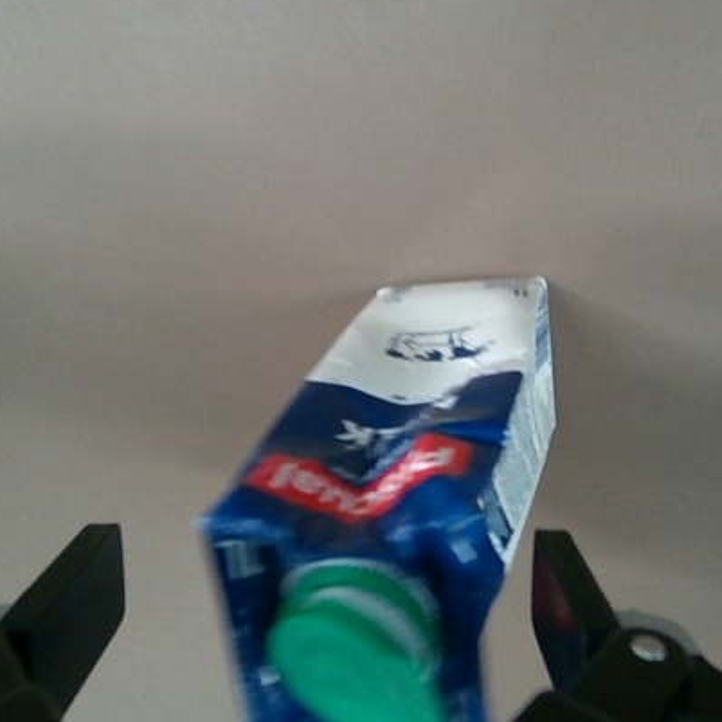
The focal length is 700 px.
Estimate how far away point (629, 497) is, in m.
0.315
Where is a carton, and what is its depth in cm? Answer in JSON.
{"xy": [413, 433], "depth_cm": 17.4}
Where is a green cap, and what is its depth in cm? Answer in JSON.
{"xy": [350, 652], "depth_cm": 12.1}
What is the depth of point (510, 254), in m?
0.299
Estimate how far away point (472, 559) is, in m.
0.128
